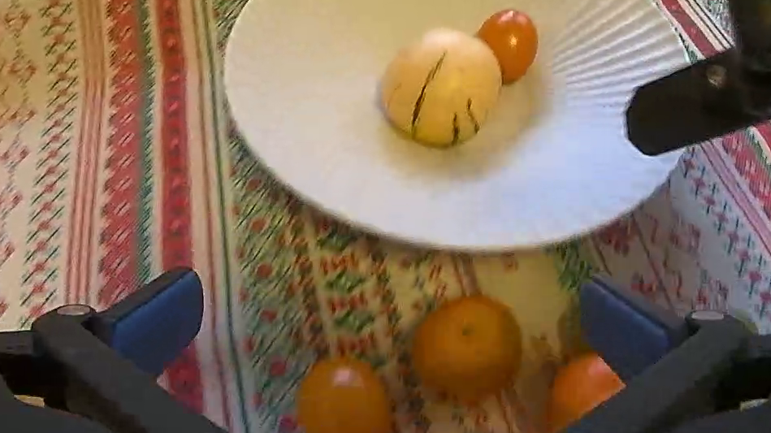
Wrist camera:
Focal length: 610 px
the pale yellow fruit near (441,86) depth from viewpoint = 252 millimetres
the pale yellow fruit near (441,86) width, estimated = 49 millimetres
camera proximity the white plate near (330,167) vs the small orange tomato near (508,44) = The white plate
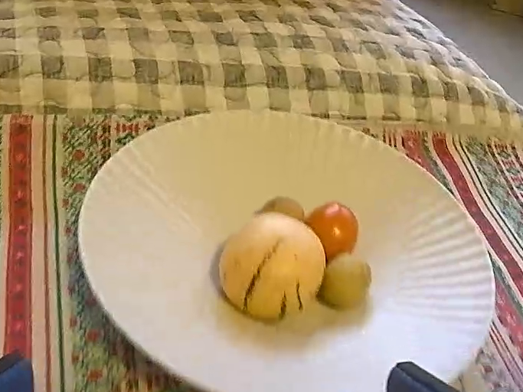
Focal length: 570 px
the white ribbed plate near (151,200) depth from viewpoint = 307 millimetres
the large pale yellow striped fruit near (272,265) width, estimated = 55 millimetres
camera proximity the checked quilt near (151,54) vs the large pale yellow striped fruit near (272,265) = The large pale yellow striped fruit
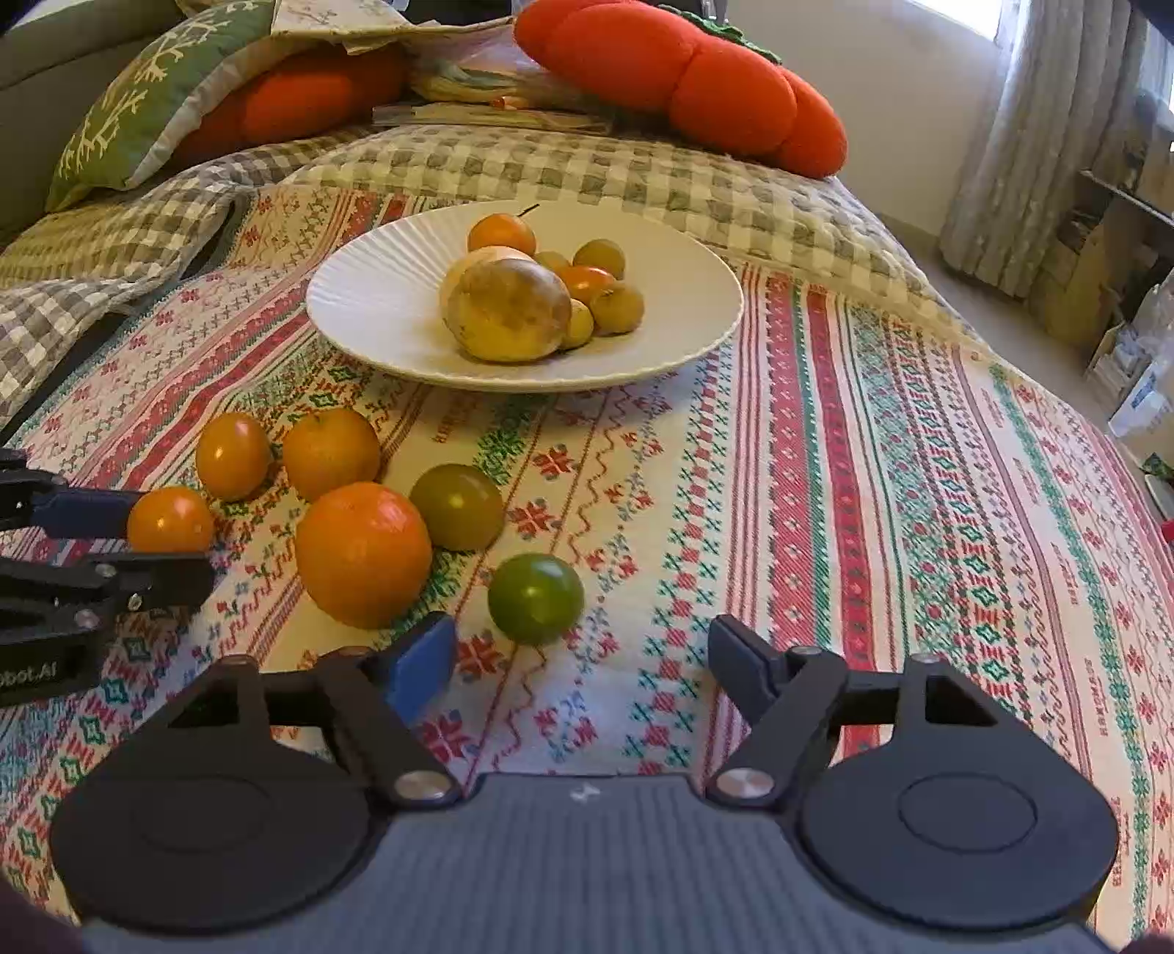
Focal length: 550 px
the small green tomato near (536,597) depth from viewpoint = 150 millimetres
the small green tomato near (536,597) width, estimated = 28 millimetres
